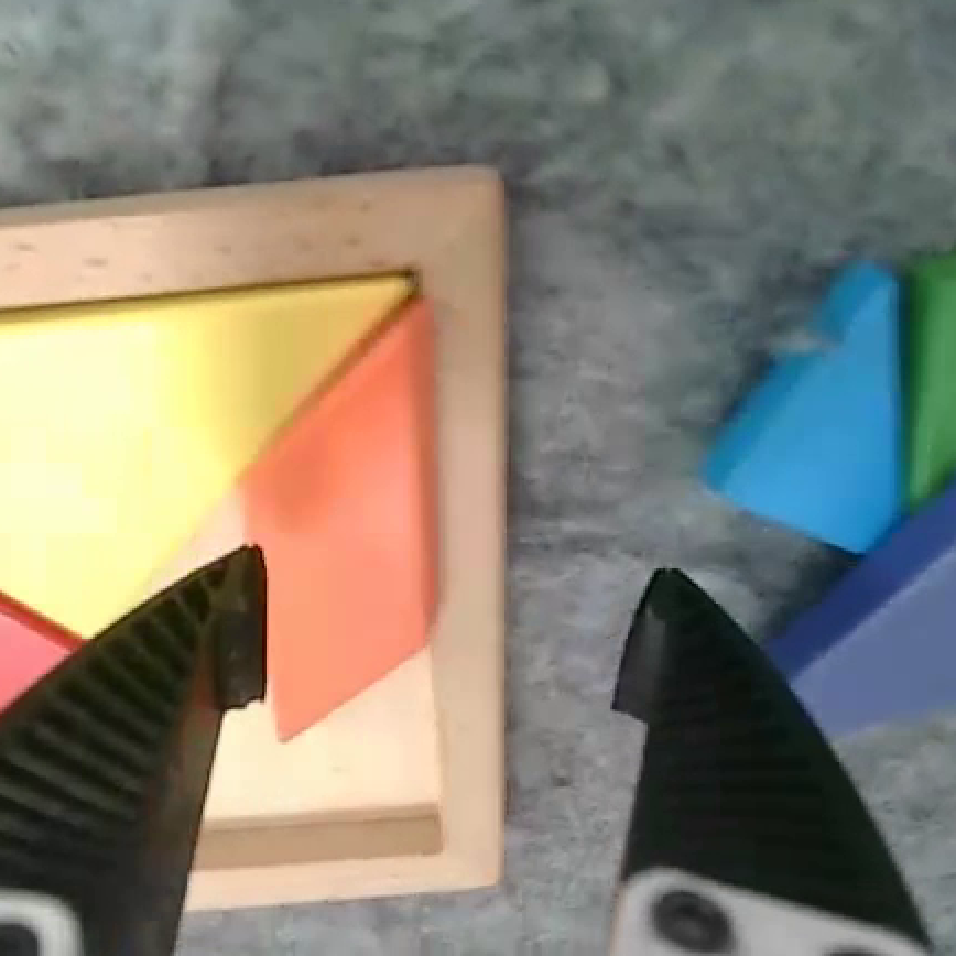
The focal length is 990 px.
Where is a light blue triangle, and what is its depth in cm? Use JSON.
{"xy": [805, 459], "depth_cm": 13.4}
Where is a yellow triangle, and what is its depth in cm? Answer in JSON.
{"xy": [47, 448], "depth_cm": 13.1}
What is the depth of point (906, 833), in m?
0.178
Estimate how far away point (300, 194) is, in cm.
11.6
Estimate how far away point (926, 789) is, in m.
0.173
